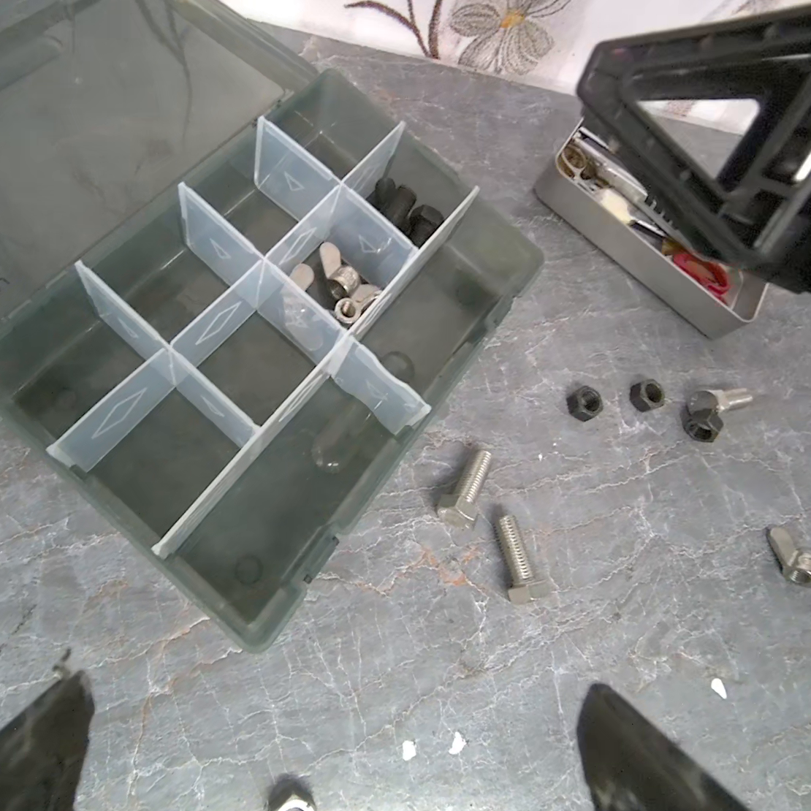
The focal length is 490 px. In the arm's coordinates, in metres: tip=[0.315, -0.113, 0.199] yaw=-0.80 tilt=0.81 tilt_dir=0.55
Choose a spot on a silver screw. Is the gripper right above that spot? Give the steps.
Silver screw: pixel (456, 510)
Where the gripper would land: (257, 642)
Gap right in the picture: about 0.118 m
Gap up in the picture: about 0.065 m
Picture right, in the arm's axes = (cos(yaw), sin(yaw)) = (cos(-0.80), sin(-0.80)) = (0.697, -0.717)
Picture up, in the arm's axes = (-sin(yaw), cos(yaw)) = (0.717, 0.697)
Move = gap right * picture right + gap up * picture up = 0.118 * (0.697, -0.717) + 0.065 * (0.717, 0.697) = (0.129, -0.039) m
Target = tip + move = (0.315, -0.113) + (0.129, -0.039) = (0.444, -0.152) m
Distance to move = sqrt(0.129^2 + (-0.039)^2) = 0.135 m
Lined up (within 0.02 m)? 0.135 >= 0.02, so no
